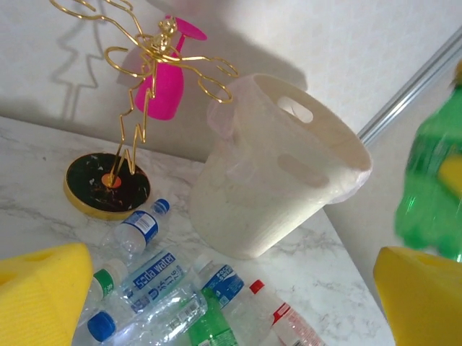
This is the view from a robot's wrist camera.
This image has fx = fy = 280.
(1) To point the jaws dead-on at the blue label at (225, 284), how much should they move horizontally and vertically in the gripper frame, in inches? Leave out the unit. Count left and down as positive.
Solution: [0.5, 12.2]
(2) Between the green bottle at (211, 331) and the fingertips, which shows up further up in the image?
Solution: the fingertips
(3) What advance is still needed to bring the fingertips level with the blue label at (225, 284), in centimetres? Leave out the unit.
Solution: 23.8
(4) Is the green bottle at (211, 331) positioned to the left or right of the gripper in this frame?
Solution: left
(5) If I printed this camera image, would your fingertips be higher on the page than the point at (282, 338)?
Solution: yes
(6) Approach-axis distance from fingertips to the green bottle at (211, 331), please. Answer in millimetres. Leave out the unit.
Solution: 164
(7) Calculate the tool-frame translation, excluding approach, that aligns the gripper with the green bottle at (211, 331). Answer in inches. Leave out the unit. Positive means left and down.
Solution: [1.2, 12.5]
